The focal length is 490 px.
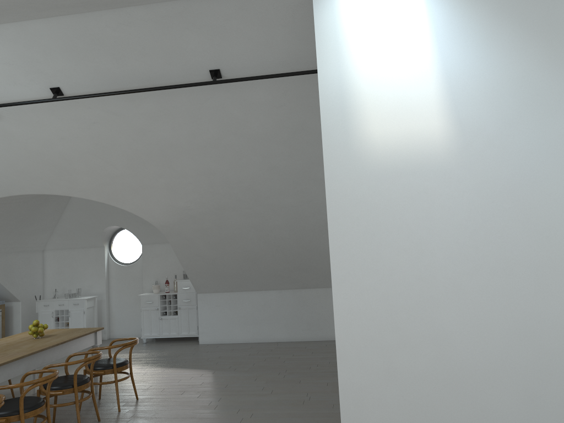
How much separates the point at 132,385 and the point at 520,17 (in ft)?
19.6

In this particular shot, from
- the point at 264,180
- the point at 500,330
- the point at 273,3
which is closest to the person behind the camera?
the point at 500,330

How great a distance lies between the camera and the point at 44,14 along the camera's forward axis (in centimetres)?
462

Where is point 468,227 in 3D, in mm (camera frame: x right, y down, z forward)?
(1333, 220, 3481)

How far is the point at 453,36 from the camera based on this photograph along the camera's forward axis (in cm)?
361

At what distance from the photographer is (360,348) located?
3.52 meters

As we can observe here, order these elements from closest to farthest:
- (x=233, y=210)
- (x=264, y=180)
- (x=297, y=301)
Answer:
(x=264, y=180) → (x=233, y=210) → (x=297, y=301)

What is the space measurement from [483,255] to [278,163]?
3.37 m

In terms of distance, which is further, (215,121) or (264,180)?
(264,180)

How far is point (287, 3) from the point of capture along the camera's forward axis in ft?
15.5

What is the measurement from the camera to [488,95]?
3.54 metres

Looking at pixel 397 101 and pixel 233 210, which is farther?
pixel 233 210

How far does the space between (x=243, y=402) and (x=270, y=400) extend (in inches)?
11.8

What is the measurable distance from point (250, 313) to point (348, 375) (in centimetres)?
543

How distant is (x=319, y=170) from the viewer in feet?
21.1

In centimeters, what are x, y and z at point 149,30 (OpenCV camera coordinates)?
(-136, -171, 499)

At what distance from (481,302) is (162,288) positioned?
751 centimetres

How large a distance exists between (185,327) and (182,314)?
0.25 metres

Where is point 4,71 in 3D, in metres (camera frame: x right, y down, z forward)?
(-3.10, -1.40, 5.45)

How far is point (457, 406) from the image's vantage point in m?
3.39

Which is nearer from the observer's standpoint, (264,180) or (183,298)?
(264,180)

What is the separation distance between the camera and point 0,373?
4.50 m

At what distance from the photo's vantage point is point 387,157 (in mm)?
3610
